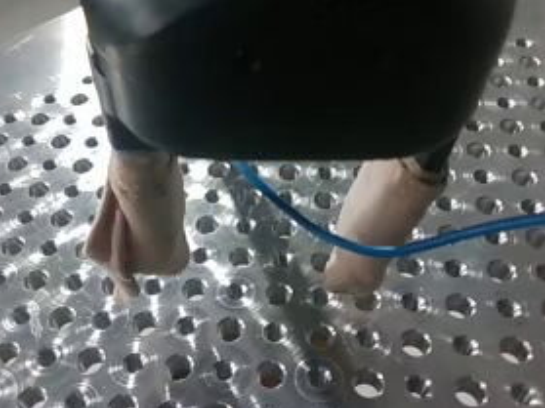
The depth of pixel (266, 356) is 181 millimetres.
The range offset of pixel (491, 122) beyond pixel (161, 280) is 44 millimetres.
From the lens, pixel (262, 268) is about 203 millimetres away.
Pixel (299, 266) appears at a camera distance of 203 millimetres.
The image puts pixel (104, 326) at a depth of 190 millimetres.
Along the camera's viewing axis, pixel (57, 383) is 177 millimetres out.
